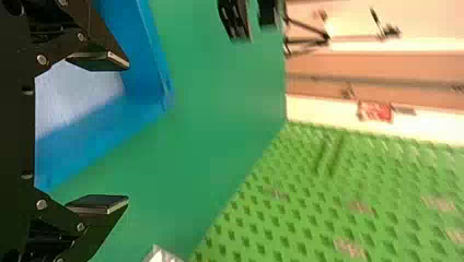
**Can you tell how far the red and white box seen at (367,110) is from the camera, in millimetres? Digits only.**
1361

